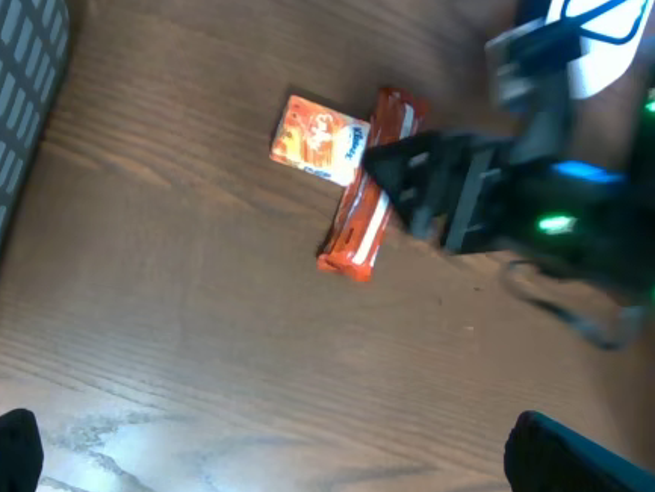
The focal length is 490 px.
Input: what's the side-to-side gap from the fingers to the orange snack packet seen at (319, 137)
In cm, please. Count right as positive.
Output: 4
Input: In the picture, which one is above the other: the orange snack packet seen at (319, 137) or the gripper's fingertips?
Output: the orange snack packet seen at (319, 137)
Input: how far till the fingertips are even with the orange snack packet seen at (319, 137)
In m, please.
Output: 0.35
